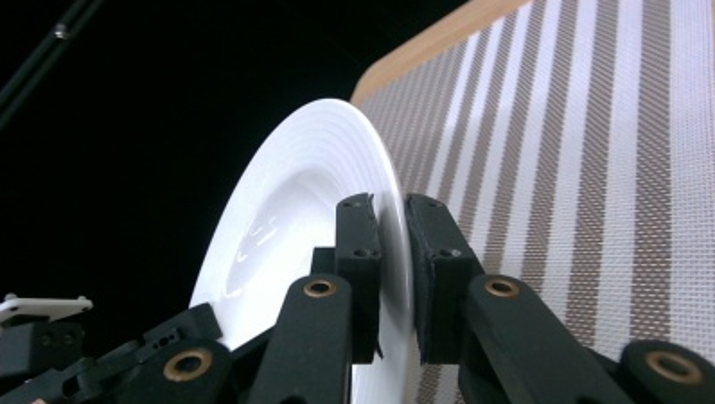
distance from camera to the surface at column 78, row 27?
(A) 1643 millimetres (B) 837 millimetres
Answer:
B
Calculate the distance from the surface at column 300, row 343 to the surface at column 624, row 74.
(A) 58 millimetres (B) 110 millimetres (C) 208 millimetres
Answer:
C
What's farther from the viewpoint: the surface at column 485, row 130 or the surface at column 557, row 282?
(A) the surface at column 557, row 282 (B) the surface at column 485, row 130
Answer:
B
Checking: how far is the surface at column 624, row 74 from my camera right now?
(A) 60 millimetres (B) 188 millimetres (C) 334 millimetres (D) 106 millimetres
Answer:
B
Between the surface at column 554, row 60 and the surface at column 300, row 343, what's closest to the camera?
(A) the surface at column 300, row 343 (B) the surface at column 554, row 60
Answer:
A
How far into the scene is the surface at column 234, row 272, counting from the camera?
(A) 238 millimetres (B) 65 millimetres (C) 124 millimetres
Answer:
A
